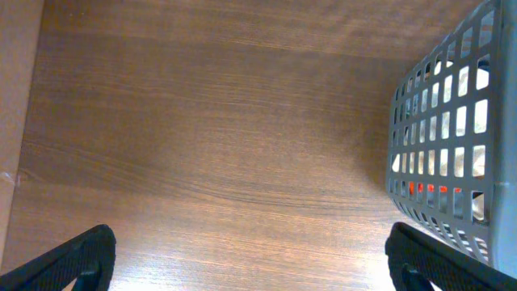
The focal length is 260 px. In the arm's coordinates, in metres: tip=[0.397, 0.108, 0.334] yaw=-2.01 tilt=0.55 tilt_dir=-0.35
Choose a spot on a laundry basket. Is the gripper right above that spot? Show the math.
Laundry basket: pixel (451, 172)
Going straight down, the gripper lands at: (270, 185)
Offset right in the picture ≈ 0.156 m
Offset up in the picture ≈ 0.025 m
Picture right, in the arm's axes = (cos(yaw), sin(yaw)) = (cos(-2.01), sin(-2.01)) = (-0.425, -0.905)
Picture up, in the arm's axes = (-sin(yaw), cos(yaw)) = (0.905, -0.425)
Move = offset right · picture right + offset up · picture up = 0.156 · (-0.425, -0.905) + 0.025 · (0.905, -0.425) = (-0.044, -0.152) m
Target = tip + move = (0.397, 0.108) + (-0.044, -0.152) = (0.353, -0.044) m
Distance to move = √((-0.044)² + (-0.152)²) = 0.158 m
Lined up (within 0.02 m)? 0.158 ≥ 0.02, so no
